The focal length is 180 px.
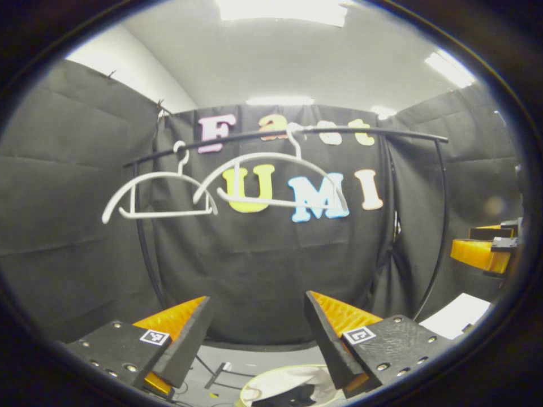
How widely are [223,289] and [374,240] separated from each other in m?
0.980

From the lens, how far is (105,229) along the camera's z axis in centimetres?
62.0

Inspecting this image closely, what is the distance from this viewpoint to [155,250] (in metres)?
0.966

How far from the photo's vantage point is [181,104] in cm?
184.0

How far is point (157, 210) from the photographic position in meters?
0.988

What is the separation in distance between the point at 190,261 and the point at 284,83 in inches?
115.38

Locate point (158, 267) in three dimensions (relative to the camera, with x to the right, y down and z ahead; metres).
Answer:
(-0.733, 0.477, 0.945)

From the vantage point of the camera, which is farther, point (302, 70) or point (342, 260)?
point (302, 70)

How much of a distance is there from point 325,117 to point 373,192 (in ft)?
2.305

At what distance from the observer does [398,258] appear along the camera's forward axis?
92.1 cm

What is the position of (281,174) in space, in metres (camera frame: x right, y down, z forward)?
(0.065, -0.202, 1.091)

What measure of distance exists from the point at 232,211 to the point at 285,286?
58.5cm

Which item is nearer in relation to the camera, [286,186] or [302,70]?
[286,186]

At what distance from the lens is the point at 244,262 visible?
0.966 metres

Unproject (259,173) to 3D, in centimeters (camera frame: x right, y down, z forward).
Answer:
(-6.9, -21.0, 108.8)

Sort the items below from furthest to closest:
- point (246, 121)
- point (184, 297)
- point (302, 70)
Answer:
1. point (302, 70)
2. point (246, 121)
3. point (184, 297)

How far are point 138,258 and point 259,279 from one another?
28.85 inches

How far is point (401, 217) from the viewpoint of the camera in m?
0.942

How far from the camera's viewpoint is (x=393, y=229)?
3.176 feet

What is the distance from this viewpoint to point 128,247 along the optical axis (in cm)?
74.9

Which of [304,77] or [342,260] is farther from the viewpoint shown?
[304,77]

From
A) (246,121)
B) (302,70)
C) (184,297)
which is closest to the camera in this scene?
(184,297)

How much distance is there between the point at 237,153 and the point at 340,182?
0.688 m
